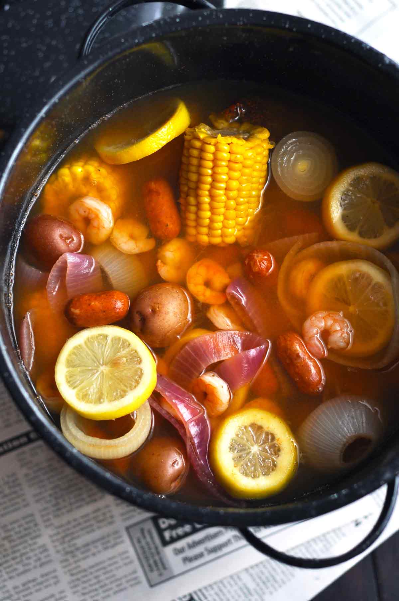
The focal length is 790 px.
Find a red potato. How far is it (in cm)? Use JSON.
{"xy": [162, 314], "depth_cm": 49.4}
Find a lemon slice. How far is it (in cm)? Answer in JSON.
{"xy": [105, 373], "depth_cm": 47.3}
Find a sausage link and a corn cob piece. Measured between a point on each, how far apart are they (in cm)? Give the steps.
Sausage link: pixel (97, 308), depth ≈ 48.7 cm
Corn cob piece: pixel (223, 182), depth ≈ 50.4 cm
Difference in the image plane ≈ 11.2 cm
Depth difference = 50.4 − 48.7 = 1.7 cm
Distance = √(difference in the image plane² + depth difference²) = √(11.2² + 1.7²) = 11.3 cm
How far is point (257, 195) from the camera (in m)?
0.524
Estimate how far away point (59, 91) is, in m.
0.464
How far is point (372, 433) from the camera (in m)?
0.500
